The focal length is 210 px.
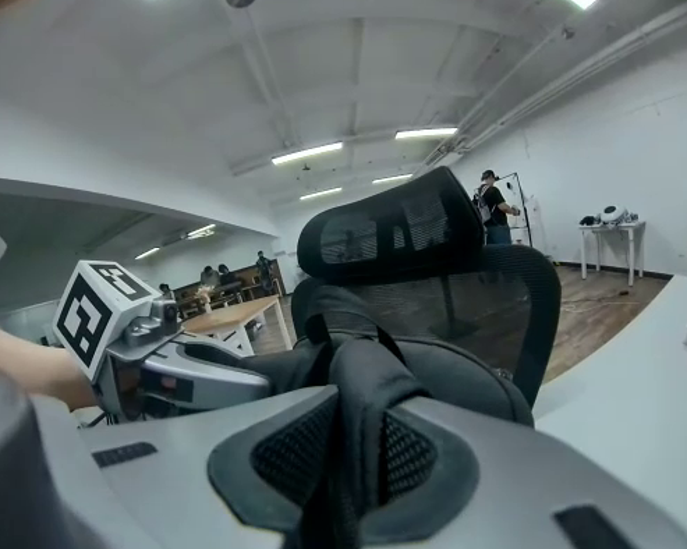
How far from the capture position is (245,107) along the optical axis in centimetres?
272.0

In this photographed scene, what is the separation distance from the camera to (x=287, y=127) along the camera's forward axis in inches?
136.67

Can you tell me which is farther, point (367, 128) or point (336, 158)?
point (336, 158)

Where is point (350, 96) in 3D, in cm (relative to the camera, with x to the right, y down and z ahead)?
(10.5, -304.4, 302.9)

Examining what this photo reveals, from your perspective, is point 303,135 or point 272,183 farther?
point 272,183

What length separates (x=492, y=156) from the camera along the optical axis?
357.0 cm

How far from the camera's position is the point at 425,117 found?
378.4 cm

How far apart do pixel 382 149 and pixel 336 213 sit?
5.276 meters

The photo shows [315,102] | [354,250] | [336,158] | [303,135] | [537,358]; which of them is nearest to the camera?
[537,358]

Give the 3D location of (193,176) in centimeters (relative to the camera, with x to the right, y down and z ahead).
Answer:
(-245.2, -163.5, 288.3)

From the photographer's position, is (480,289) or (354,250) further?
(354,250)

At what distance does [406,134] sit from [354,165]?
7.278 feet

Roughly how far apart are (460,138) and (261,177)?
477.4cm

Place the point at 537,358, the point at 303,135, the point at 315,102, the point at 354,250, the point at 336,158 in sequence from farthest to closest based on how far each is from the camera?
1. the point at 336,158
2. the point at 303,135
3. the point at 315,102
4. the point at 354,250
5. the point at 537,358

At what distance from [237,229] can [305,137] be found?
2.419 meters

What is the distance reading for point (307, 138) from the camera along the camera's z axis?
3970mm

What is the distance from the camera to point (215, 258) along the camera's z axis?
5.268 metres

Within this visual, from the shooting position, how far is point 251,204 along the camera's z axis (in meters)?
4.972

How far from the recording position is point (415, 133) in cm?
324.5

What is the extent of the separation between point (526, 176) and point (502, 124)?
1.036m

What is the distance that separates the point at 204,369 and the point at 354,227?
1.181ft

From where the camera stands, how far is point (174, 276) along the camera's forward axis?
5.077 meters

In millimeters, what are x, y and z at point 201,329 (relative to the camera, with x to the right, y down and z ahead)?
(-1093, 409, 1406)
